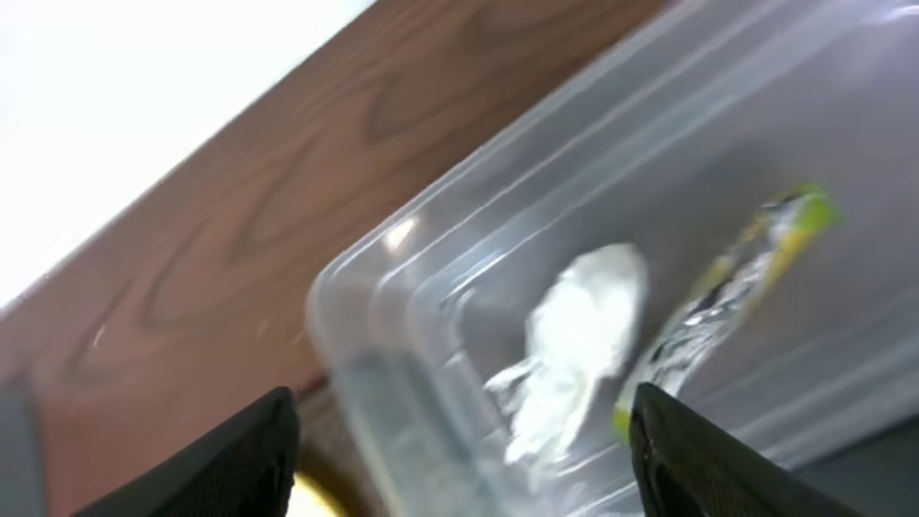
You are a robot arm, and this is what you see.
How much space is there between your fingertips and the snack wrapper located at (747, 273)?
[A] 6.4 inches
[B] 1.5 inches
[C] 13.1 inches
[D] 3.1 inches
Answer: [A]
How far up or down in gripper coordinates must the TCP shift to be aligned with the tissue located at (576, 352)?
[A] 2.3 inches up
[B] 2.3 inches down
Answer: [B]
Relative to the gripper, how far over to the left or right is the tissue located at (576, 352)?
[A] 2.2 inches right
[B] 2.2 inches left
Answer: [A]
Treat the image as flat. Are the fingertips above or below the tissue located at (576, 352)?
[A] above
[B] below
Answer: [B]
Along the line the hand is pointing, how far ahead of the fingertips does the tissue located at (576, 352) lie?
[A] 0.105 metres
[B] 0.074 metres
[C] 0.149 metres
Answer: [A]
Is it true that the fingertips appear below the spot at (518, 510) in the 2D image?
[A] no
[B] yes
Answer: [A]
